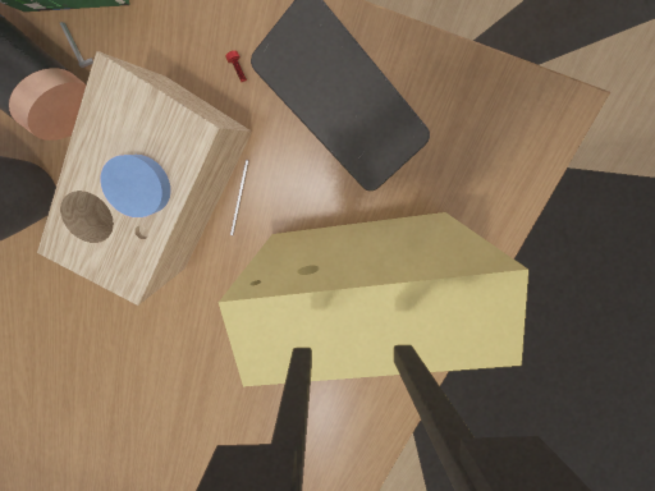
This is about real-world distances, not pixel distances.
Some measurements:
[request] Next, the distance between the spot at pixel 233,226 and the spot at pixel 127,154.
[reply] approximately 4.5 inches
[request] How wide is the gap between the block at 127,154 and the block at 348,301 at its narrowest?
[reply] approximately 2.5 inches
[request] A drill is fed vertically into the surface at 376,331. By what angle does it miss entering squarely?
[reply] approximately 0 degrees
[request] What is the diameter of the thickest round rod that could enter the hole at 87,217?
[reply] approximately 1.6 inches
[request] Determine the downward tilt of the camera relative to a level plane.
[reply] approximately 71 degrees
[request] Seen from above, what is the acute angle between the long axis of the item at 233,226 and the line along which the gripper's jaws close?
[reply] approximately 72 degrees
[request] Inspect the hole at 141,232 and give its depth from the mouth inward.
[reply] approximately 0.2 inches
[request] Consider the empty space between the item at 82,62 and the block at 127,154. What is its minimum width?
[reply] approximately 2.3 inches
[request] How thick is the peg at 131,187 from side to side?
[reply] approximately 1.7 inches
